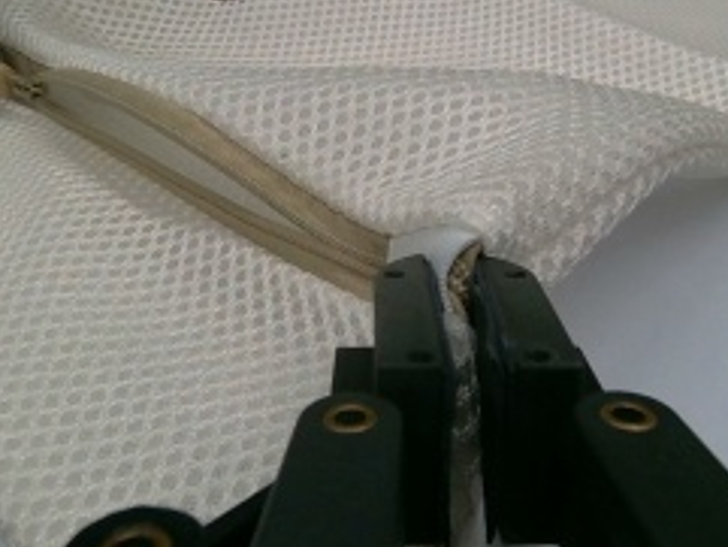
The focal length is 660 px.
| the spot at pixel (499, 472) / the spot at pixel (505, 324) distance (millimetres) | 19 |
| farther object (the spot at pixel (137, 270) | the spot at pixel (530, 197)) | spot at pixel (137, 270) |
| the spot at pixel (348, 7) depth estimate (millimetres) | 237 |
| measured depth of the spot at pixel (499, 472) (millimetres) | 79 |
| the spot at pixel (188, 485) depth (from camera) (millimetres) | 114 |
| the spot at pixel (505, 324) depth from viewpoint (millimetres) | 85 |
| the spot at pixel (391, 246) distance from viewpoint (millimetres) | 151 |
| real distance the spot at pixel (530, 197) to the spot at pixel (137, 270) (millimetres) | 97 |
